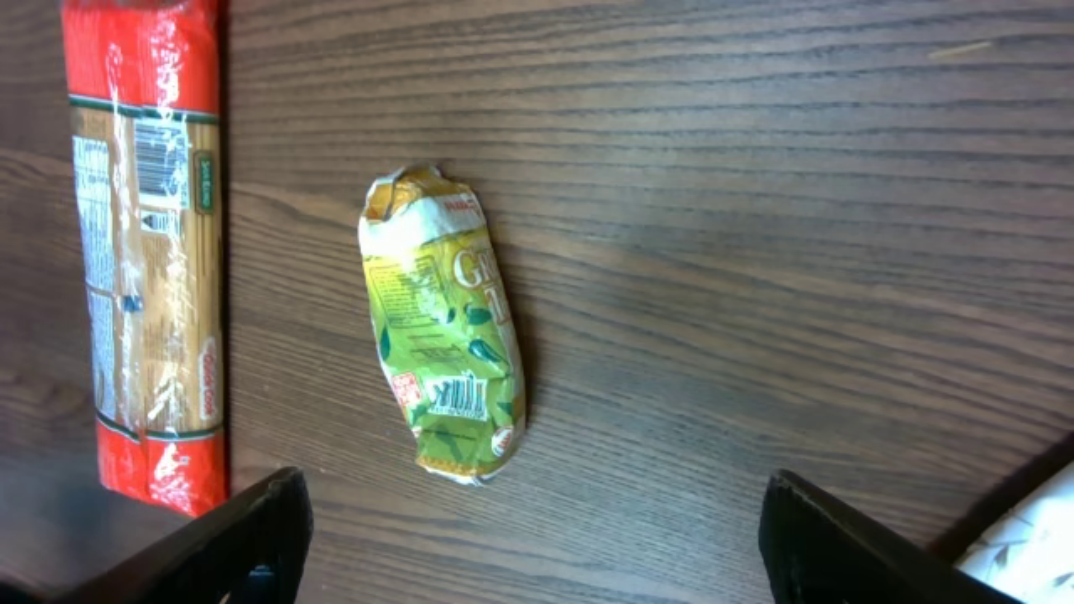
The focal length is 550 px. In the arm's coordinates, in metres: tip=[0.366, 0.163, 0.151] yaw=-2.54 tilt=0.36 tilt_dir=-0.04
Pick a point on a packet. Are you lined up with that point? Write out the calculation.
Packet: at (438, 301)
Going straight down, the gripper lands at: (635, 304)
Error right in the image ≈ -0.073 m
Error up in the image ≈ 0.007 m
Image right, in the arm's axes = (cos(yaw), sin(yaw)) = (cos(-2.54), sin(-2.54)) = (-0.824, -0.566)
Image up, in the arm's axes = (-sin(yaw), cos(yaw)) = (0.566, -0.824)
Move = error right × image right + error up × image up = -0.073 × (-0.824, -0.566) + 0.007 × (0.566, -0.824) = (0.064, 0.036) m
Goal = tip + move = (0.366, 0.163) + (0.064, 0.036) = (0.430, 0.199) m
Distance to move = √(0.064² + 0.036²) = 0.073 m
Lined up (within 0.02 m)? 0.073 ≥ 0.02, so no
